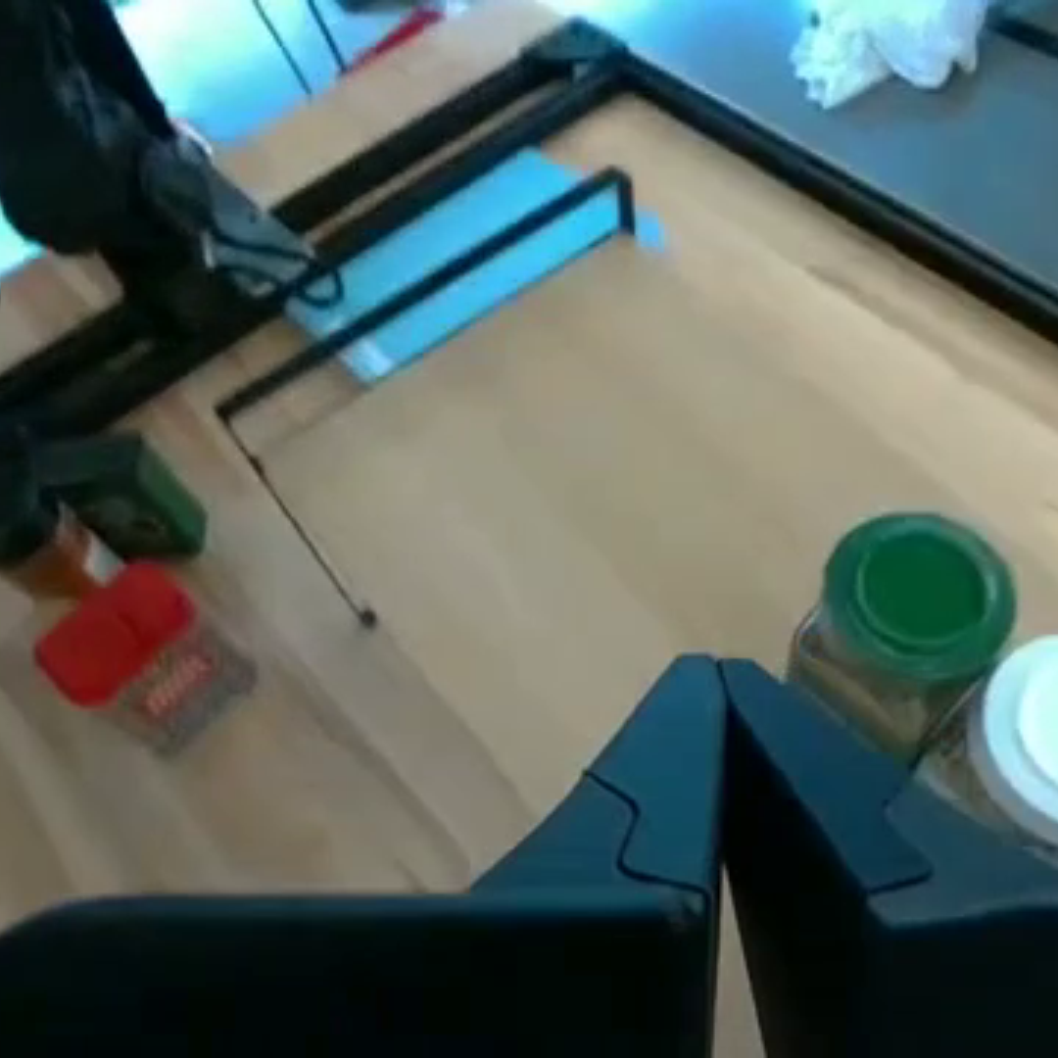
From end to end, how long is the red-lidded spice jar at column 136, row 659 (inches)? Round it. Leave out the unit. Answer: 3
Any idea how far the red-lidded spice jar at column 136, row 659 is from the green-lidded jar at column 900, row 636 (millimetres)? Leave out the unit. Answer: 352
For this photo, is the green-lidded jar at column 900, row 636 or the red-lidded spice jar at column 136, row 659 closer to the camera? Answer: green-lidded jar
